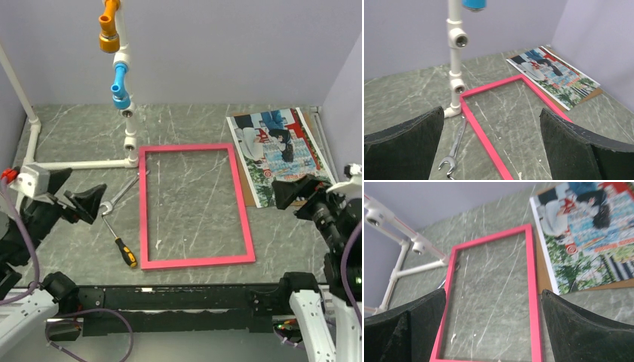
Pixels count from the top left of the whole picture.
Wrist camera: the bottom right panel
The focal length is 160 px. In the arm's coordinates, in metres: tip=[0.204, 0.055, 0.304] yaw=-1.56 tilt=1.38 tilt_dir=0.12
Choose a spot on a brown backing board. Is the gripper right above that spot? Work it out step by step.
Brown backing board: pixel (626, 281)
Spot straight below the gripper: (557, 332)
Error right in the image ≈ 0.164 m
Error up in the image ≈ 0.095 m
Image right, in the arm's axes = (cos(yaw), sin(yaw)) = (cos(-1.56), sin(-1.56)) = (0.011, -1.000)
Image up, in the arm's axes = (-sin(yaw), cos(yaw)) = (1.000, 0.011)
Move = error right * image right + error up * image up = 0.164 * (0.011, -1.000) + 0.095 * (1.000, 0.011) = (0.097, -0.163) m
Goal = tip + move = (0.204, 0.055) + (0.097, -0.163) = (0.301, -0.108) m
Distance to move = sqrt(0.097^2 + (-0.163)^2) = 0.190 m
Lined up (within 0.02 m)? 0.190 >= 0.02, so no
